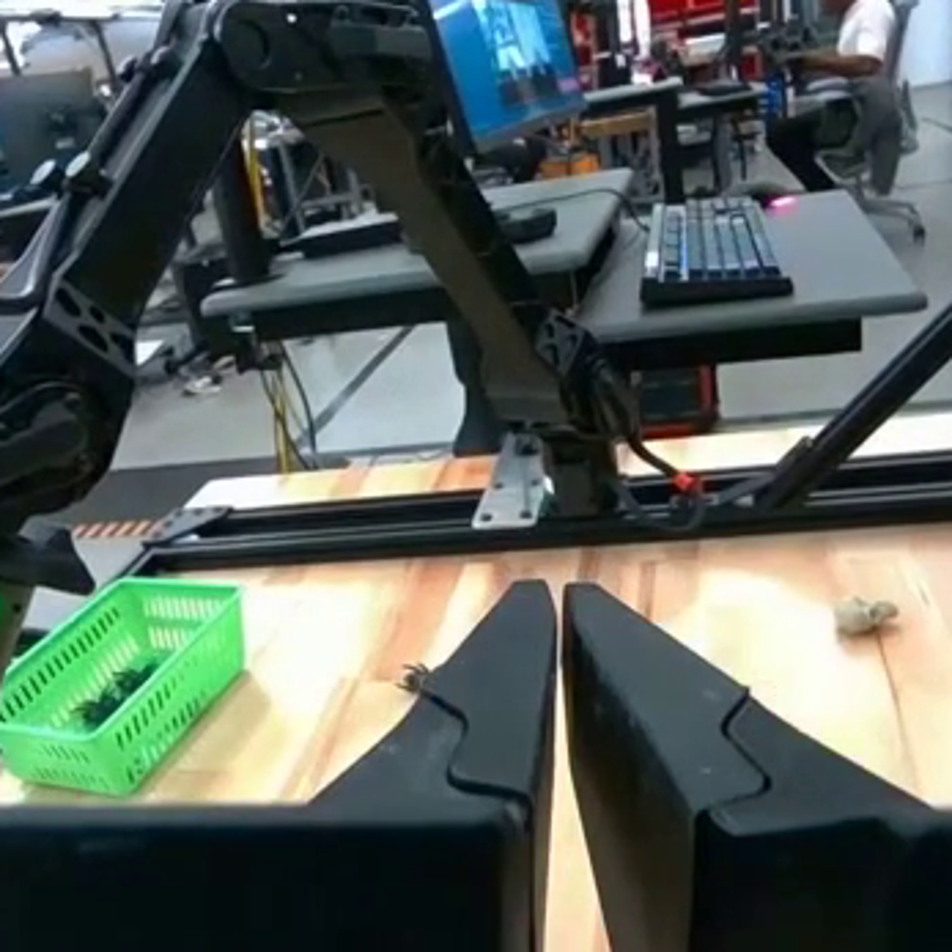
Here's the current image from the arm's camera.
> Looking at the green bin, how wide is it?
15.7 cm.
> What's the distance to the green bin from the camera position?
62.2 cm.
